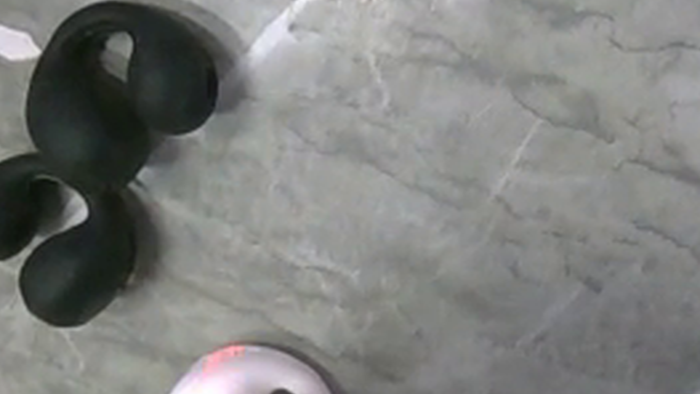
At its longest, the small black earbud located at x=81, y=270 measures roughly 0.02 m.
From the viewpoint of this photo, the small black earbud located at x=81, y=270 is 0.15 m away.
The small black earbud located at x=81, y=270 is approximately 0.01 m in width.
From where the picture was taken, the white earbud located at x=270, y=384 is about 0.16 m away.
